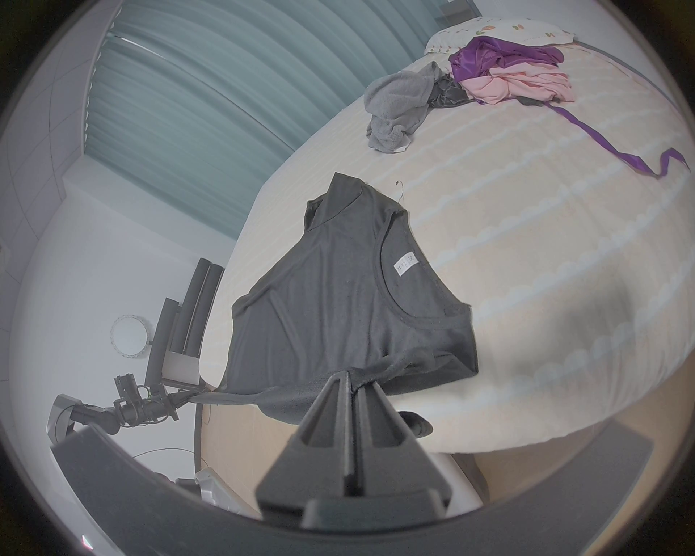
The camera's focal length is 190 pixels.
Tell me if the spot at x=499, y=336 is farther away than the spot at x=450, y=265.
no

Work out how far the spot at x=184, y=328 is from the camera's viewpoint. I need it in centimeters. Leave out the unit.
164.2

How far is it from the spot at x=450, y=265 over to the spot at x=213, y=205, in centimeters? Leave out the unit.
262.8

